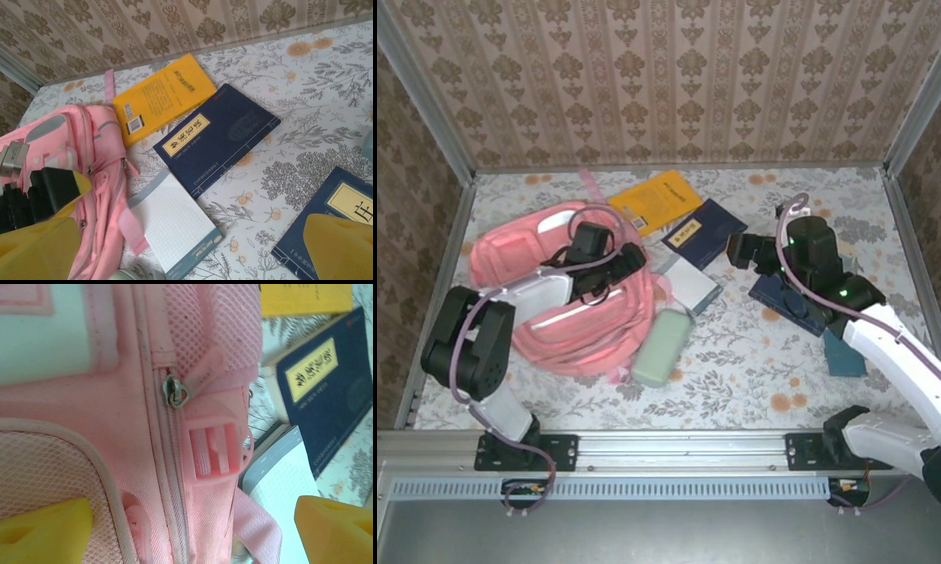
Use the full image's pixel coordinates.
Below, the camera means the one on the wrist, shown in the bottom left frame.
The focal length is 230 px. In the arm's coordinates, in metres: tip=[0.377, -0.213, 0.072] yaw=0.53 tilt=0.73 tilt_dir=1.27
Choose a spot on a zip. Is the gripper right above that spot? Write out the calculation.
Zip: at (174, 392)
Going straight down, the gripper lands at: (174, 497)
Gap right in the image ≈ -0.003 m
Gap up in the image ≈ 0.048 m
Image right, in the arm's axes = (cos(yaw), sin(yaw)) = (cos(0.53), sin(0.53)) = (0.863, 0.506)
Image up, in the arm's axes = (-sin(yaw), cos(yaw)) = (-0.506, 0.863)
Move = gap right × image right + gap up × image up = -0.003 × (0.863, 0.506) + 0.048 × (-0.506, 0.863) = (-0.027, 0.040) m
Goal = tip + move = (0.377, -0.213) + (-0.027, 0.040) = (0.350, -0.173) m
Distance to move = √((-0.027)² + 0.040²) = 0.048 m
Lined up (within 0.02 m)? 0.048 ≥ 0.02, so no
